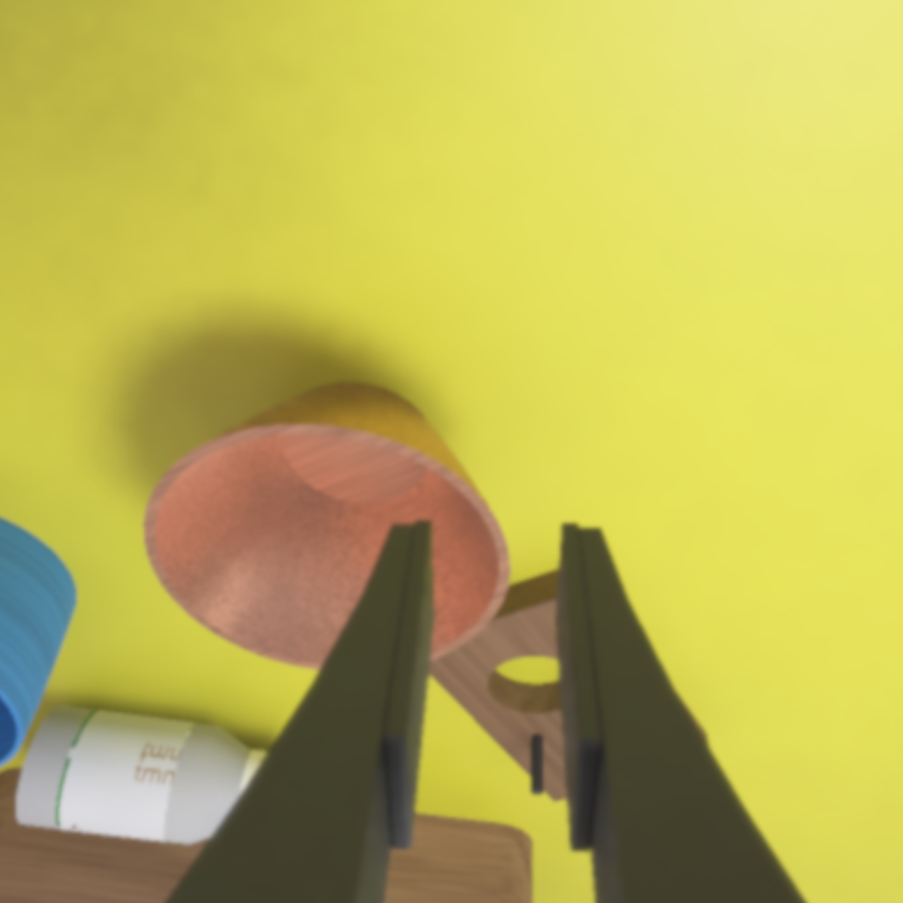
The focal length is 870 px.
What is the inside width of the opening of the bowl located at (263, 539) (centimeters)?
9.4
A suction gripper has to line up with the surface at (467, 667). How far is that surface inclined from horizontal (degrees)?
0
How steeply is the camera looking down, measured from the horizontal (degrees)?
48
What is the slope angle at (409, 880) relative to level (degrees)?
90
